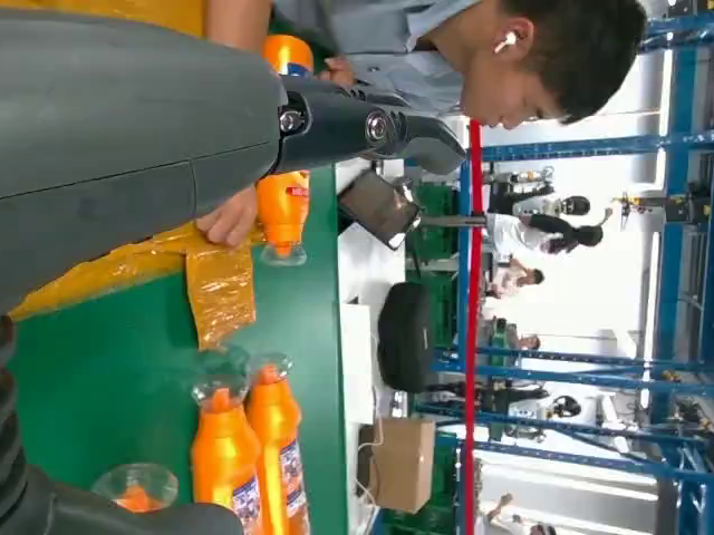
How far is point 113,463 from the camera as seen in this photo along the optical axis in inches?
16.24

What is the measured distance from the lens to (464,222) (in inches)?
76.22

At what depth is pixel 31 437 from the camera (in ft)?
1.123

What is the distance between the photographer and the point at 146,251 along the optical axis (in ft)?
1.433
